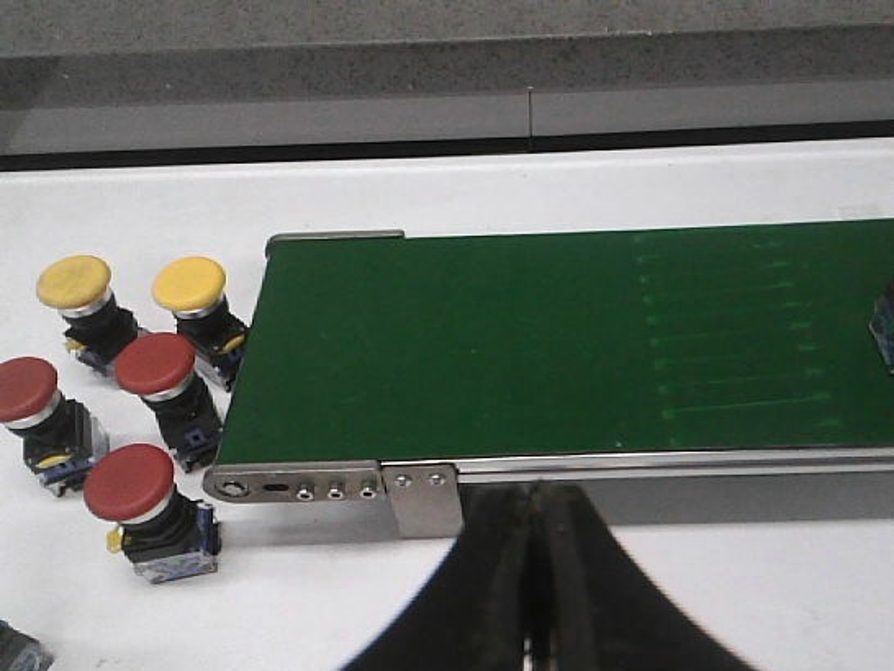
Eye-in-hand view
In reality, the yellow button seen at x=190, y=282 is 37 mm wide.
